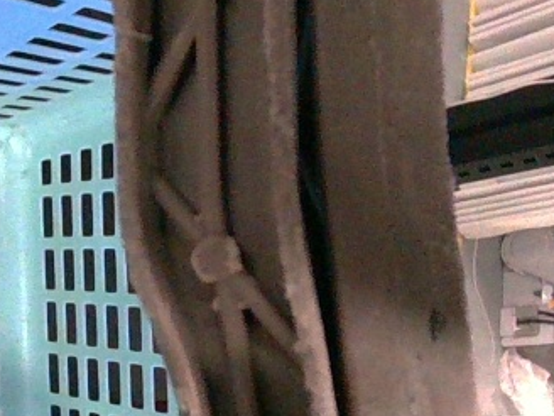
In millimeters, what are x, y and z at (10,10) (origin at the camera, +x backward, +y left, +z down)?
(-202, 80, -59)

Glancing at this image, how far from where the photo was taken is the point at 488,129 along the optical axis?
830 mm

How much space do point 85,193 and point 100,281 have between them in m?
0.042

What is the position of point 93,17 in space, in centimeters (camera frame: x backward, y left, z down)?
(-21.3, 5.8, -5.9)

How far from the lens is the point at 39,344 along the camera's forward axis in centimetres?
33.2

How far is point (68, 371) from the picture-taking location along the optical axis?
0.320 meters

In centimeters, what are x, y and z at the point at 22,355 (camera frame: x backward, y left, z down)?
(-33.7, 13.2, 7.6)

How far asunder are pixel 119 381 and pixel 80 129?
11.8cm

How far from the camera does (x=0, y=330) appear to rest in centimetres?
33.2

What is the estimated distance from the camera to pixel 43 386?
13.04 inches

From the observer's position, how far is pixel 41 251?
33.1 cm

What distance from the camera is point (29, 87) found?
26.7cm

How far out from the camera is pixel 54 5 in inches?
7.99

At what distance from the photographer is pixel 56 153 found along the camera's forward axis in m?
0.324

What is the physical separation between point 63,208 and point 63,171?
0.018 metres

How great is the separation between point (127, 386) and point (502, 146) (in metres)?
0.627

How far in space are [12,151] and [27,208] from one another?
0.029m
